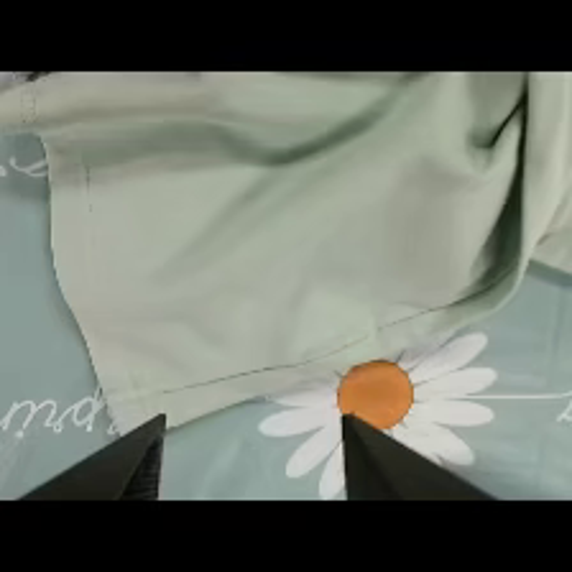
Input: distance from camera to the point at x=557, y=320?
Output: Approximately 29 cm
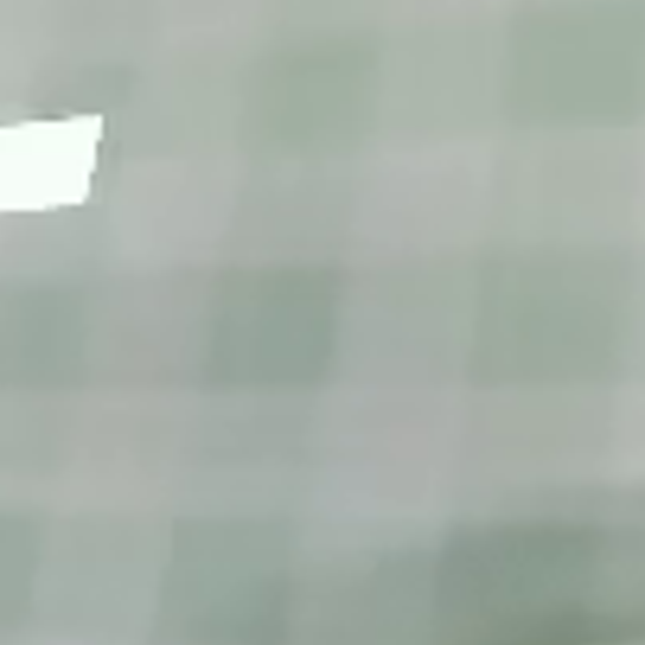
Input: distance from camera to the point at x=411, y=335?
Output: Approximately 42 cm
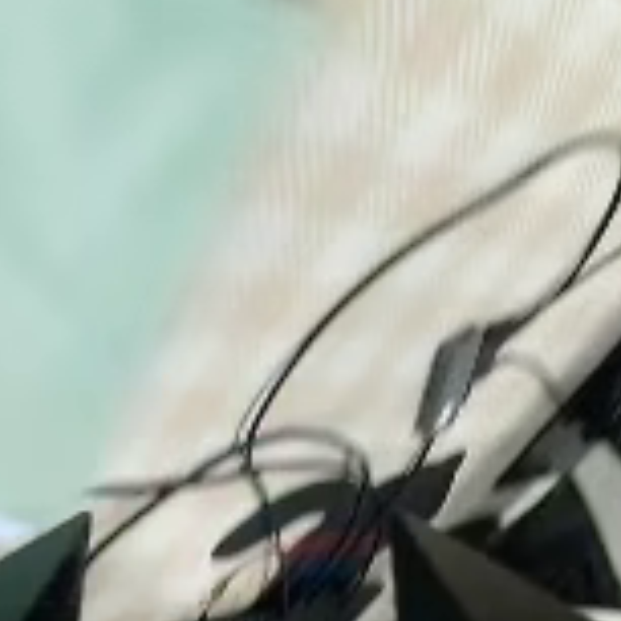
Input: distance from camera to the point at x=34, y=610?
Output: Approximately 15 cm
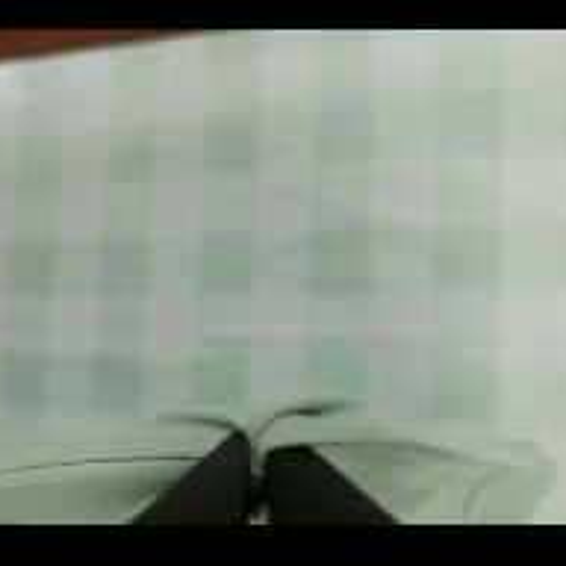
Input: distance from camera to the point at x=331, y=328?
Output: Approximately 44 cm
